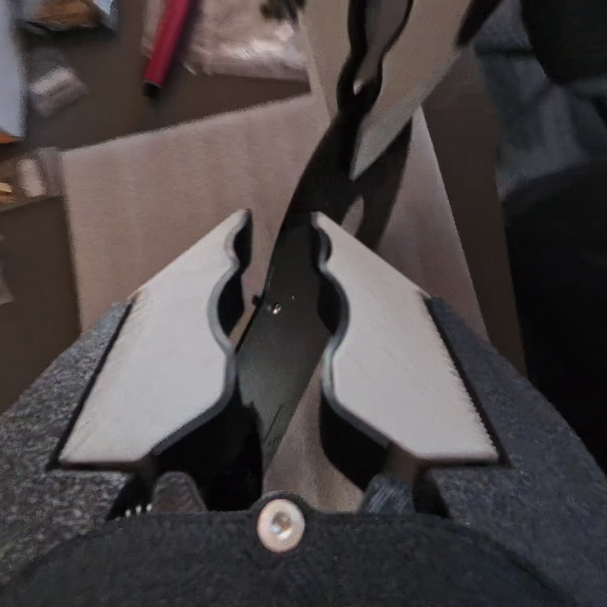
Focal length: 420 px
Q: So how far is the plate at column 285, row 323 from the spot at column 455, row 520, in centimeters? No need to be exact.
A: 15 cm
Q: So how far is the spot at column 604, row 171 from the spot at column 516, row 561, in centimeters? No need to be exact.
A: 31 cm
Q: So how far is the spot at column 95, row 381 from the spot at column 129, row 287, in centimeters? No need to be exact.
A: 25 cm
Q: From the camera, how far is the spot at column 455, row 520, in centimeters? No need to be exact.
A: 6 cm
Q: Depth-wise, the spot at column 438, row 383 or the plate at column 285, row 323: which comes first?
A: the spot at column 438, row 383
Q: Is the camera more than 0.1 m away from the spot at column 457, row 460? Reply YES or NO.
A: NO
